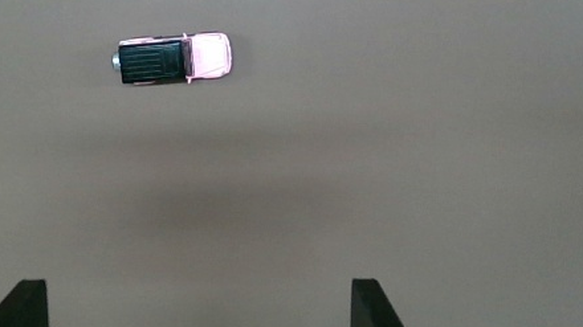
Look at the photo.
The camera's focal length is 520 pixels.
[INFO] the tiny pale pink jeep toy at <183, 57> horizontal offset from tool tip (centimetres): 4.5 to the left
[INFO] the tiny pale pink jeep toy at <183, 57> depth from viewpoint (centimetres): 56.6
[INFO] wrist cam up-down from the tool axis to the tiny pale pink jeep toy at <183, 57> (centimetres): 6.6 up
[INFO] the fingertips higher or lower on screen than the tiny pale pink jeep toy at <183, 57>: lower
